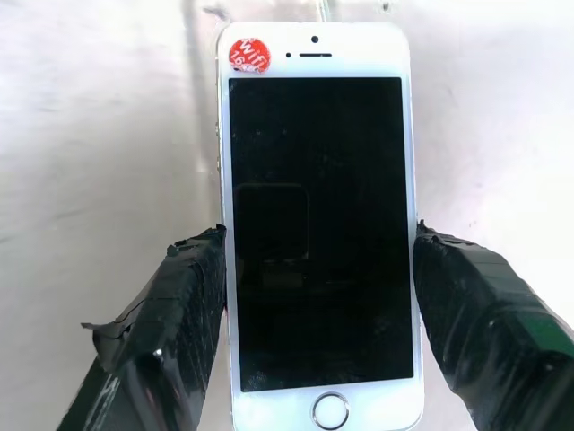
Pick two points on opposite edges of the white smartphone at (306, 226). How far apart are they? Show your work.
Real size ≈ 5.2 cm
Edges: (226, 230), (415, 222)
Apparent size = √((415 - 226)² + (230 - 222)²) = 189 px
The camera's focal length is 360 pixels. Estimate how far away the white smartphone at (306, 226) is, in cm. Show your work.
Distance from the camera = focal length · real size / apparent size = 360 · 5.2 / 189 = 9.9 cm
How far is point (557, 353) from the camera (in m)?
0.054
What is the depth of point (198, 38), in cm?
12.4
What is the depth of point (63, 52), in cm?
12.0
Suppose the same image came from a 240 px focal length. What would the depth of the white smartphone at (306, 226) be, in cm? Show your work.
Distance from the camera = focal length · real size / apparent size = 240 · 5.2 / 189 = 6.6 cm
